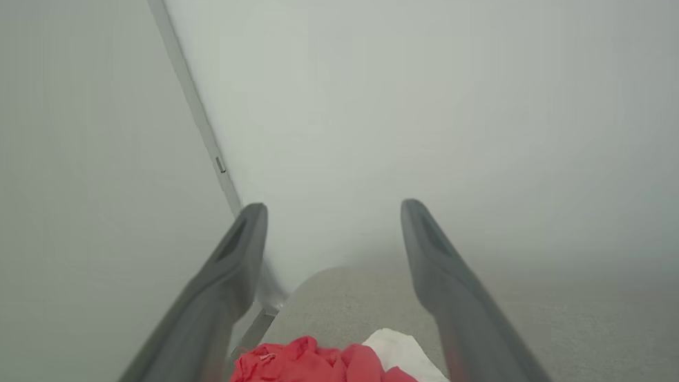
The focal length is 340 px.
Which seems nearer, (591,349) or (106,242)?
(591,349)

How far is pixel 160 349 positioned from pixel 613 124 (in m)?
0.567

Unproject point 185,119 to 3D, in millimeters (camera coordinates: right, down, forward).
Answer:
(-295, -138, 648)

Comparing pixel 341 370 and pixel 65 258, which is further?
pixel 65 258

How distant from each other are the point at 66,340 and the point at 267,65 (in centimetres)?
52.0

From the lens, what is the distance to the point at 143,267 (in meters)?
0.583

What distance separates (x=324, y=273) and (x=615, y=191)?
44.9 cm

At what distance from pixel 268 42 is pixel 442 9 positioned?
286 millimetres

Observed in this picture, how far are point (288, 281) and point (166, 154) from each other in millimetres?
434

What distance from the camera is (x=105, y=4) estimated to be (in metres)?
0.507

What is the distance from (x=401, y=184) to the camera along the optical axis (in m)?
0.606

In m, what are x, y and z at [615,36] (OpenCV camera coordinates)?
(0.342, -0.192, 0.390)

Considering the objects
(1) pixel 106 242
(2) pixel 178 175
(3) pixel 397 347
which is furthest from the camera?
(2) pixel 178 175

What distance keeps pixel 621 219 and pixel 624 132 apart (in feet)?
0.466

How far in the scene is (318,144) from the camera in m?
0.629

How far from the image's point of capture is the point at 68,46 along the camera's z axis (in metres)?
0.465

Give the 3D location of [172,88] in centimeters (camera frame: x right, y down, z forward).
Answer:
(-30.6, -18.8, 61.9)

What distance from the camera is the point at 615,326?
1.063 feet

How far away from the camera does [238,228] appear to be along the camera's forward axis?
0.303ft

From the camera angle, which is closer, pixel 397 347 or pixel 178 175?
pixel 397 347

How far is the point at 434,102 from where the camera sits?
1.685 ft

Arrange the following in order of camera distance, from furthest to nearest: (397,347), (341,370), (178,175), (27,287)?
(178,175)
(27,287)
(397,347)
(341,370)

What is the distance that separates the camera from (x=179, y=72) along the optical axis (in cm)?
63.0
